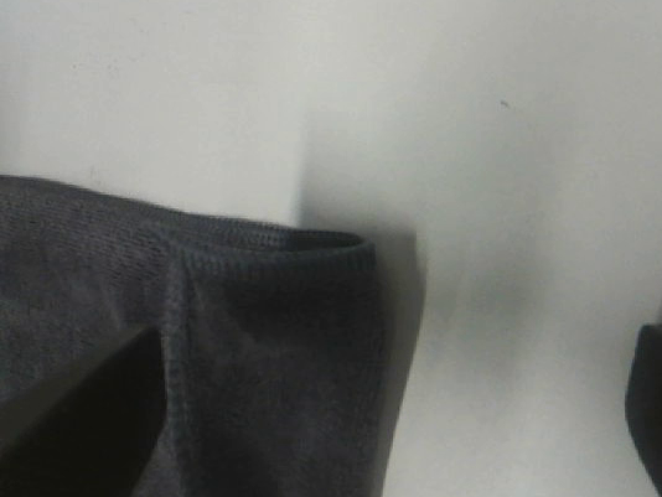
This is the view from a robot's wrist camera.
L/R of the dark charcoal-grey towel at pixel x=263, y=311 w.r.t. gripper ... left
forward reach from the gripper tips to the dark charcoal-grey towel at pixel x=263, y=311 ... 2.7 centimetres
